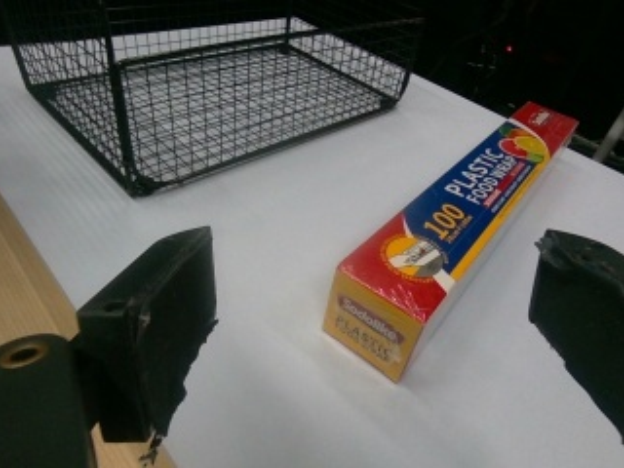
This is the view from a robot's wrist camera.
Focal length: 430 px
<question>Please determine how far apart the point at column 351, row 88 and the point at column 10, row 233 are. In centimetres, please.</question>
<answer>It comes to 37.8 cm.</answer>
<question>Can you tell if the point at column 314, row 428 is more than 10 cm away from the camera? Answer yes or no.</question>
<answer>yes</answer>
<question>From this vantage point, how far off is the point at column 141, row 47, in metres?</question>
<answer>0.521 m, roughly.</answer>
